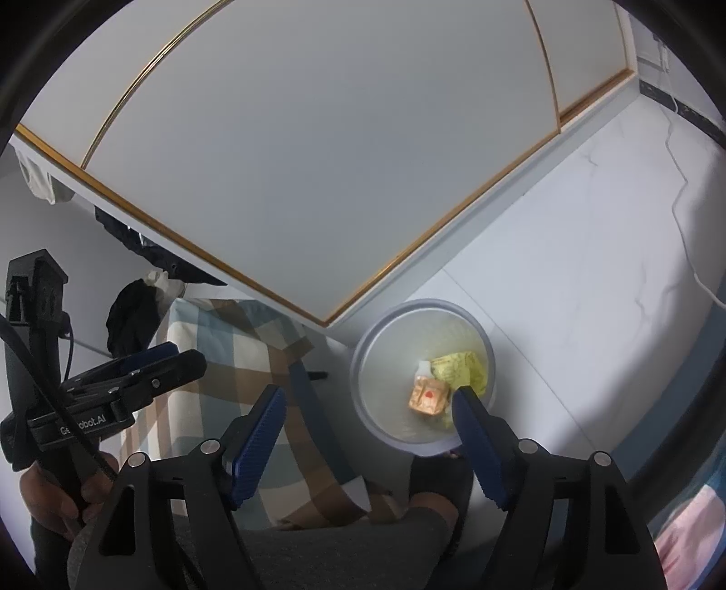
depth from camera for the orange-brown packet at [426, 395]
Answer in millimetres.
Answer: About 499 millimetres
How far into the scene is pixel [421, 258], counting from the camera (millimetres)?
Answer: About 592 millimetres
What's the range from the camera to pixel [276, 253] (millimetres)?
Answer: About 433 millimetres
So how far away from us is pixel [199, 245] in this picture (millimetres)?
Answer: About 354 millimetres
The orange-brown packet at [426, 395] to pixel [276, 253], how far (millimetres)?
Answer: About 366 millimetres
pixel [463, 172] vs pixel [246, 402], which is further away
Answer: Pixel [463, 172]
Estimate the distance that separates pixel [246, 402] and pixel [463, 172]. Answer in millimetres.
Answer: About 551 millimetres
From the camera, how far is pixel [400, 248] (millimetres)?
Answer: About 553 millimetres
